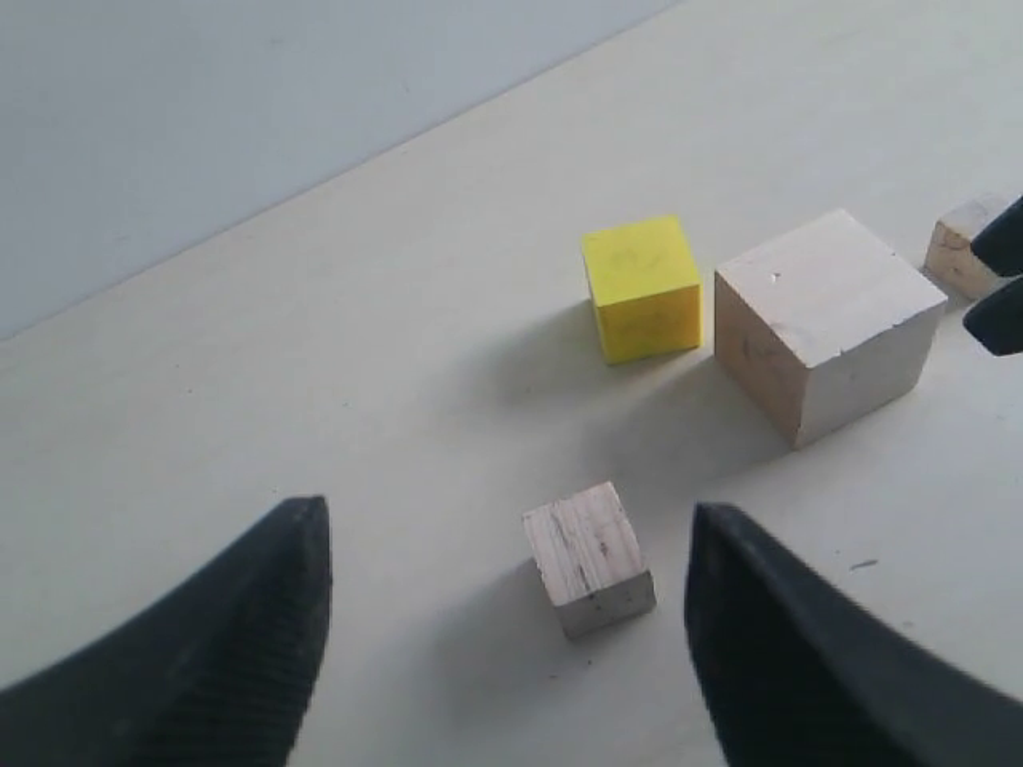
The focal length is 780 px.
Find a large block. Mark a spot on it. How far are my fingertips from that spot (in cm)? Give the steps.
Where the fingertips would meet: at (519, 557), depth: about 12.0 cm
Large block: at (825, 320), depth: about 39.0 cm
Ahead = object depth - fingertip depth = 39.0 - 12.0 = 27.0 cm
Right of the fingertips: about 15.5 cm
Down from the fingertips: about -4.5 cm
Straight-line distance = sqrt(ahead^2 + right^2 + down^2) = sqrt(27.0^2 + 15.5^2 + (-4.5)^2) = 31.5 cm
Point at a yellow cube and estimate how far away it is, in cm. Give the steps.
Pixel: (641, 267)
Opposite edges: (632, 224), (659, 352)
Size in pixels = sqrt((659 - 632)^2 + (352 - 224)^2) = 131 px
Physical size: about 8.1 cm
Depth = focal length * physical size / size in pixels = 780 * 8.1 / 131 = 48.2 cm
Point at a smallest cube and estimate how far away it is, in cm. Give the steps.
Pixel: (953, 262)
Opposite edges: (964, 294), (968, 201)
Size in pixels = sqrt((968 - 964)^2 + (294 - 201)^2) = 93 px
Physical size: about 5.4 cm
Depth = focal length * physical size / size in pixels = 780 * 5.4 / 93 = 45.3 cm
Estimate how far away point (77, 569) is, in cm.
48.9
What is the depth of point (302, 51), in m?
0.589
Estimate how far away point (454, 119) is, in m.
0.685
